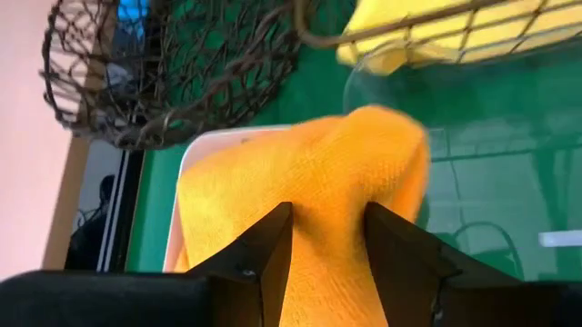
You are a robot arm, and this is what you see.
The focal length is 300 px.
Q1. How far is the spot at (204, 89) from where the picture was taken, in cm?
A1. Approximately 34.6cm.

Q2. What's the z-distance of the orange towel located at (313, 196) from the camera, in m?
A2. Looks like 0.110m.

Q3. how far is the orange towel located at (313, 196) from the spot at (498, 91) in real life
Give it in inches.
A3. I'd say 8.1in.

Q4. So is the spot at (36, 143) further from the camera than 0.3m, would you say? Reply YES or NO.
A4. YES

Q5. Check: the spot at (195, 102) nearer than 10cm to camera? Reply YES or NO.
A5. NO

